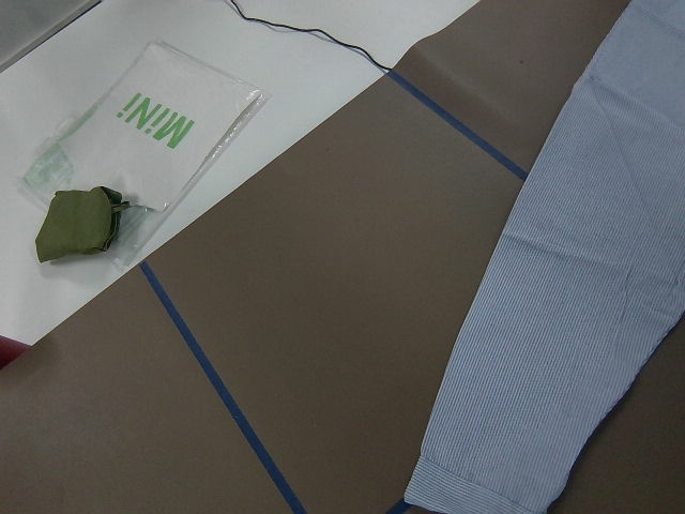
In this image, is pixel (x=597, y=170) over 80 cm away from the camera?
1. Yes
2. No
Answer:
2
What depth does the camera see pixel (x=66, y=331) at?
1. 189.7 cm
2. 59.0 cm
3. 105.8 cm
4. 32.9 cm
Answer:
2
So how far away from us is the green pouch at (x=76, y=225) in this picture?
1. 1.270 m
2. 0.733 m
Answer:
2
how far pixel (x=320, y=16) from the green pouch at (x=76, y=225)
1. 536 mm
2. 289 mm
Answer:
1
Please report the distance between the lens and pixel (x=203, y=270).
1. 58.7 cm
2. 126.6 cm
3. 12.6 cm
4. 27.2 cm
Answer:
1
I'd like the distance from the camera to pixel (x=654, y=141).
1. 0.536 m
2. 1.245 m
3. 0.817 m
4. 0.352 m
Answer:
1
